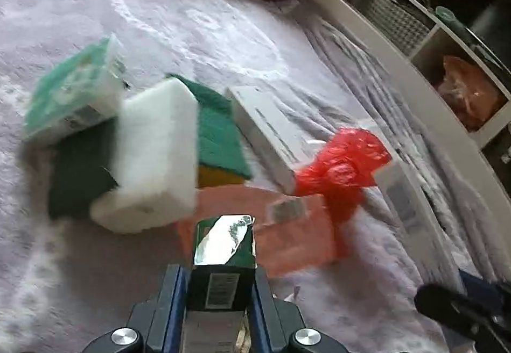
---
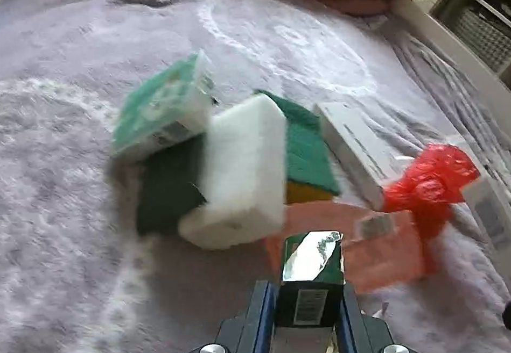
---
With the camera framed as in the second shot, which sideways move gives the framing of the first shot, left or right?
right
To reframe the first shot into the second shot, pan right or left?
left
